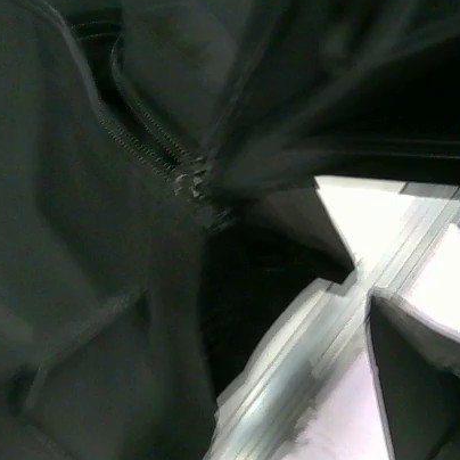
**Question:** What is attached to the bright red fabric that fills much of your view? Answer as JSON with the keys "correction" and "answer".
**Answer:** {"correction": "The fabric is not bright red; it is black or very dark grey.", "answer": "a zipper"}

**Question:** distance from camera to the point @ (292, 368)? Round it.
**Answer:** Roughly 33 centimeters.

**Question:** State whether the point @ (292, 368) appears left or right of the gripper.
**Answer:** Right.

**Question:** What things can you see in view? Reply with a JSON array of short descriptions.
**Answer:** ["dark fabric item with a zipper", "zipper", "shiny silvery strip", "bright white surface"]

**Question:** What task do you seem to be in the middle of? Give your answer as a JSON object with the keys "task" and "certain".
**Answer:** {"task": "possibly handling a dark fabric item with a zipper, such as a garment or bag", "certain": false}

